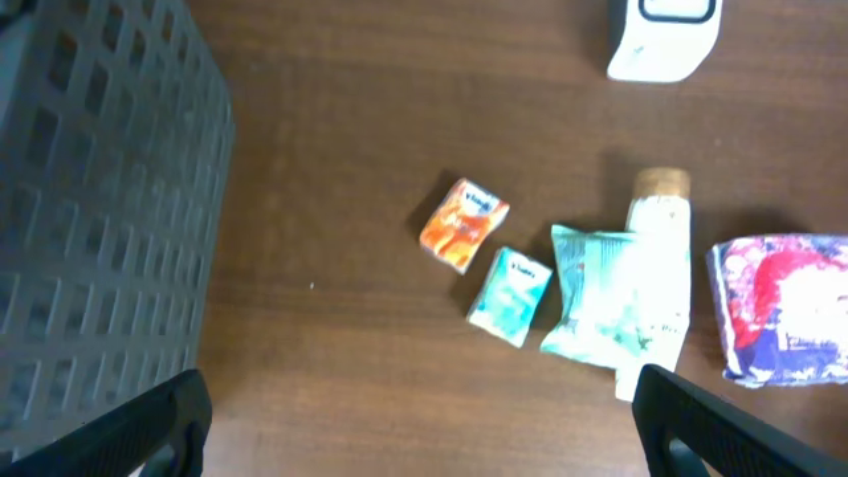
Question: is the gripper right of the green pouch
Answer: No

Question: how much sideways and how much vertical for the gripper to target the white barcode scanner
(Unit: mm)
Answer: 226 mm right, then 71 mm up

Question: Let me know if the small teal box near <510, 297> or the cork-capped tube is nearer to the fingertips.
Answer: The small teal box

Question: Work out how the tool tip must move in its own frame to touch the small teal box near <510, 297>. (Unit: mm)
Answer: 75 mm right, then 141 mm down, then 248 mm forward

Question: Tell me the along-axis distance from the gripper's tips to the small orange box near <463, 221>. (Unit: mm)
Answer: 293 mm

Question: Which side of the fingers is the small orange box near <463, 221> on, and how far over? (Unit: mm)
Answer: 34 mm right

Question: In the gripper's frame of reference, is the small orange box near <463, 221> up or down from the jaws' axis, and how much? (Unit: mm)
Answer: 88 mm down

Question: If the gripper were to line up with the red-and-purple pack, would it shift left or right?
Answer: Right

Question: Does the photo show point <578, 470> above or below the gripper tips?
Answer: Below

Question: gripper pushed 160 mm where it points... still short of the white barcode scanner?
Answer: Yes

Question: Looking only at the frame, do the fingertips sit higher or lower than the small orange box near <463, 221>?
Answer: Lower

